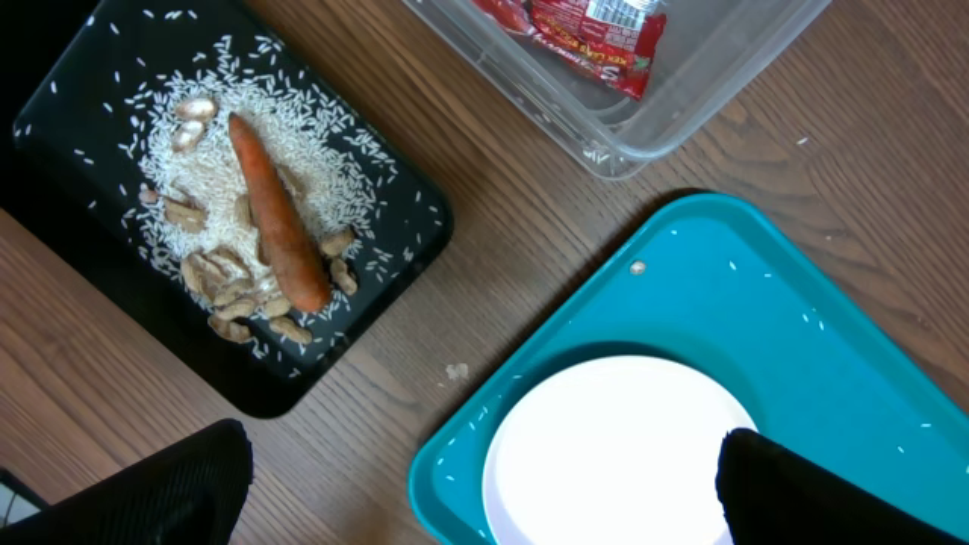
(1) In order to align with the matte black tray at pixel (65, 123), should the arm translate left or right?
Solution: left
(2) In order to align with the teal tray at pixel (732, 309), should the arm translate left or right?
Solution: right
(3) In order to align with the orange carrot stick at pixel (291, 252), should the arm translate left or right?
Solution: left
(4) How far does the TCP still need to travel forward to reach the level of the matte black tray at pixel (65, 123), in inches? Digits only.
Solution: 10.0
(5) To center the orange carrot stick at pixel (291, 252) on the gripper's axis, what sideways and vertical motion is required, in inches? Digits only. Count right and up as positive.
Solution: -4.7, -1.9
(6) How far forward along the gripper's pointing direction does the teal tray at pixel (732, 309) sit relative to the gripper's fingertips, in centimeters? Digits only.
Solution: 20.5
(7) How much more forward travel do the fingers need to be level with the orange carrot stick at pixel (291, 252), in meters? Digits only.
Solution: 0.204
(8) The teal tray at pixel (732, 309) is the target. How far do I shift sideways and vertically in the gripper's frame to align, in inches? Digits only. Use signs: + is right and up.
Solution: 6.3, -3.5
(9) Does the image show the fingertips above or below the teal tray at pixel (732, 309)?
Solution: below
